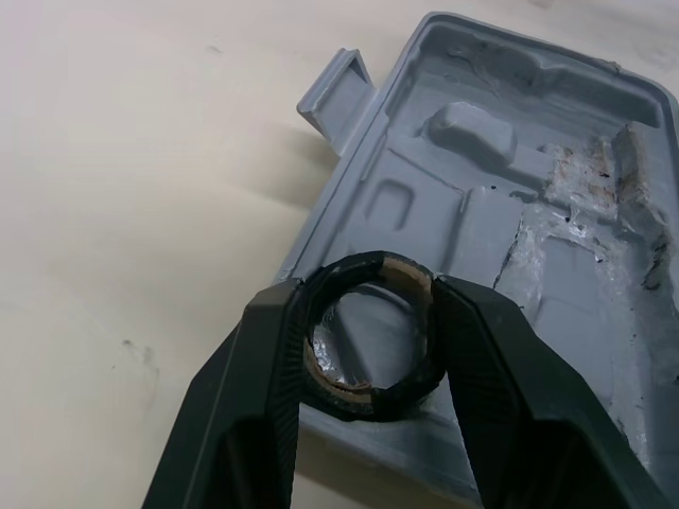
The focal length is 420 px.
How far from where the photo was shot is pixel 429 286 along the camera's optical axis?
106 millimetres

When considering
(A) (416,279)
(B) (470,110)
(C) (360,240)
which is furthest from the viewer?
(B) (470,110)

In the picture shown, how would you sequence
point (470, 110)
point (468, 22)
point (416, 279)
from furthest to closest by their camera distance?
point (468, 22)
point (470, 110)
point (416, 279)

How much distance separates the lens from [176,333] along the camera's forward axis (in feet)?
0.417

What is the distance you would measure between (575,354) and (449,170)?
0.079m

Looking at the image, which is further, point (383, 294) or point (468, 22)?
point (468, 22)

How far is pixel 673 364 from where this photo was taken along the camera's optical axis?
12.1 cm

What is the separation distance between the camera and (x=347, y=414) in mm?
92

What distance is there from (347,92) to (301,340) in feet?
0.318

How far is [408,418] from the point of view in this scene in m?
0.093

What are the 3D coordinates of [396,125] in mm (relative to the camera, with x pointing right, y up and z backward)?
(25, 55, -171)

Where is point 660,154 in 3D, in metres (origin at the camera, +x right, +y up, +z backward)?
(0.134, 0.043, -0.168)

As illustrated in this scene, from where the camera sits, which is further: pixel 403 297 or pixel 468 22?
pixel 468 22

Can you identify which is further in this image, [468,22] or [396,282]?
[468,22]

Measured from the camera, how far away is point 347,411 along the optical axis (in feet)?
0.299

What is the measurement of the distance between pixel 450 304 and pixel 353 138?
0.085 metres

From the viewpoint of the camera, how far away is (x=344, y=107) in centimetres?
14.7

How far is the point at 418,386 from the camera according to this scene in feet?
0.307

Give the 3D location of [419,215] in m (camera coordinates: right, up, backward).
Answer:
(0.030, 0.015, -0.148)

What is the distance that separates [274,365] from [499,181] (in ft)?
0.427

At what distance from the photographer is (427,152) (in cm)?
16.6

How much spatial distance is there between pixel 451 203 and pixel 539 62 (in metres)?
0.098

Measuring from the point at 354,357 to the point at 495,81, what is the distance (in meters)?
0.167
